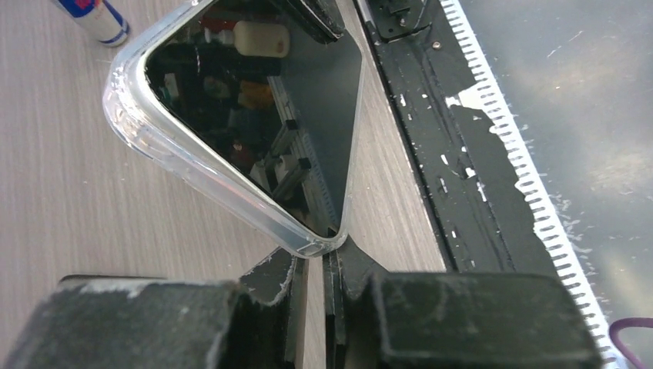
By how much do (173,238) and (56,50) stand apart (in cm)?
38.0

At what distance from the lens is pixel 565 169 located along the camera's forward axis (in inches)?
15.34

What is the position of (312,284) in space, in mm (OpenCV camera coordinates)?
(-17, 120, 400)

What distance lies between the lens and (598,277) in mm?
360

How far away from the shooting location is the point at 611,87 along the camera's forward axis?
15.93 inches

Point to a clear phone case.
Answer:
(154, 131)

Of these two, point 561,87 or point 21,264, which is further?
point 21,264

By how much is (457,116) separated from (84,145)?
20.66 inches

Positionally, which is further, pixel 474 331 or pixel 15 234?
pixel 15 234

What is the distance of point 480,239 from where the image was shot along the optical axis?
0.39m

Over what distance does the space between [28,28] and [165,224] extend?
428 millimetres

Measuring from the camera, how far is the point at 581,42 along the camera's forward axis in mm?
421

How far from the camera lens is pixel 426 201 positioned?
408 mm

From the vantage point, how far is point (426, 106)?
43.0cm

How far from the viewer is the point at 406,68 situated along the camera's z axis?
445mm

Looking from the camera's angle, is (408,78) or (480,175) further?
(408,78)

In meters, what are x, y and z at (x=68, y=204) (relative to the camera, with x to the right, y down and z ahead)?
(-0.363, 0.028, 0.464)

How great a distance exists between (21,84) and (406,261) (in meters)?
0.64
